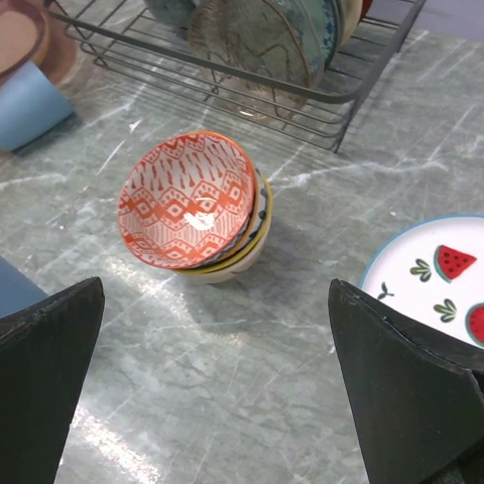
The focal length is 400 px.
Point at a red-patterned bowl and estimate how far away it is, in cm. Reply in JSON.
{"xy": [187, 194], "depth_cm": 36.5}
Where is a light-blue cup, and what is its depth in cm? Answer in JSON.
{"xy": [28, 105], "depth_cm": 48.4}
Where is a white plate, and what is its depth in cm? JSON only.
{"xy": [463, 274], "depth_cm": 35.8}
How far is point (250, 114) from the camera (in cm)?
48.8
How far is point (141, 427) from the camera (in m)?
0.35
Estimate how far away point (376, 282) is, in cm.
36.5
